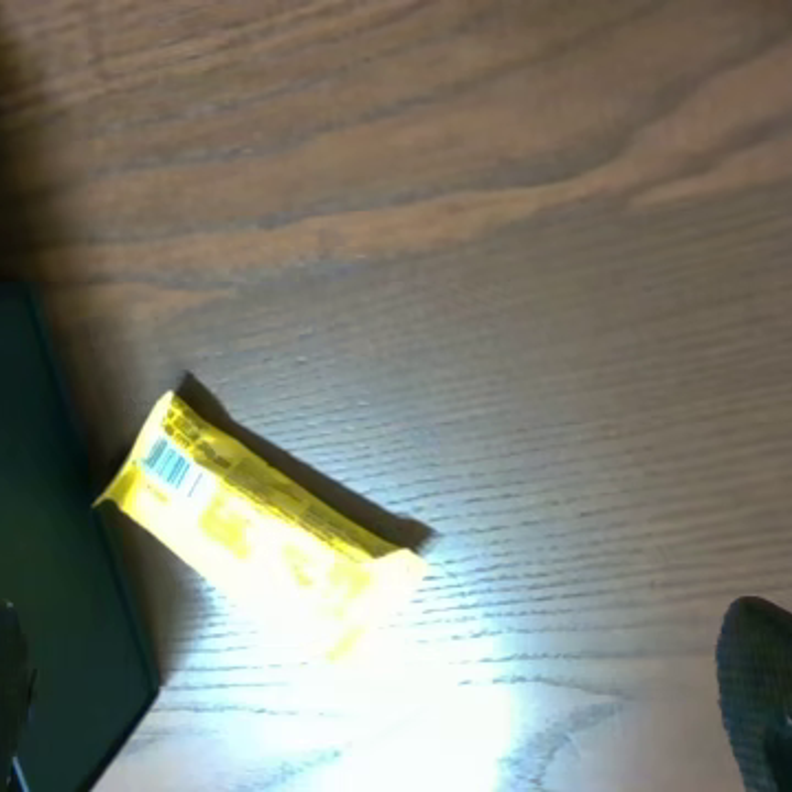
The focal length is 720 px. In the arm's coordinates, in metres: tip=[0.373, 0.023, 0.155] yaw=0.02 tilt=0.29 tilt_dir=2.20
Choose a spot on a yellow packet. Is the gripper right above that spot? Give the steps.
Yellow packet: at (298, 564)
Where the gripper would land: (444, 403)
Gap right in the image ≈ -0.050 m
Gap up in the image ≈ -0.059 m
Image right, in the arm's axes = (cos(yaw), sin(yaw)) = (cos(0.02), sin(0.02)) = (1.000, 0.020)
Image up, in the arm's axes = (-sin(yaw), cos(yaw)) = (-0.020, 1.000)
Move = gap right * image right + gap up * image up = -0.050 * (1.000, 0.020) + (-0.059) * (-0.020, 1.000) = (-0.049, -0.060) m
New position = tip + move = (0.373, 0.023) + (-0.049, -0.060) = (0.324, -0.037) m
Distance to move = sqrt((-0.049)^2 + (-0.060)^2) = 0.077 m
Lined up (within 0.02 m)? 0.077 >= 0.02, so no
